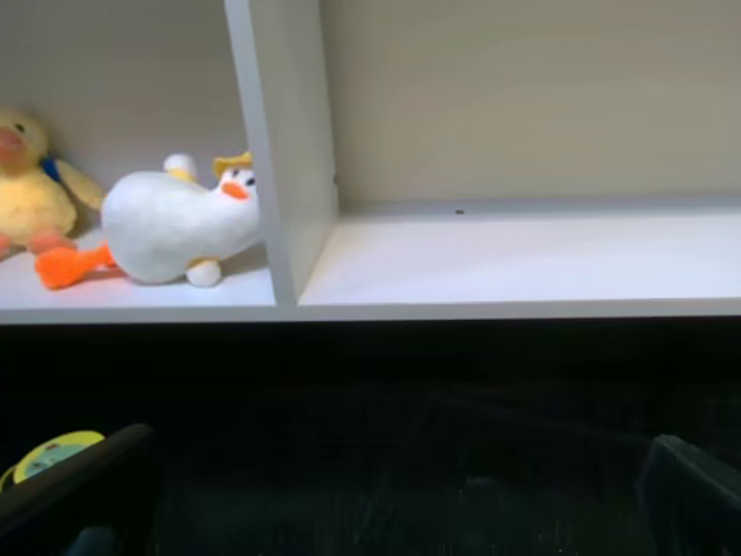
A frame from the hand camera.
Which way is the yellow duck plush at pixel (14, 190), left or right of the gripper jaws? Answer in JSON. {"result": "left"}
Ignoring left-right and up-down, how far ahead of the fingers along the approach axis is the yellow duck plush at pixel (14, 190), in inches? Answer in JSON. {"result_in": 12.0}
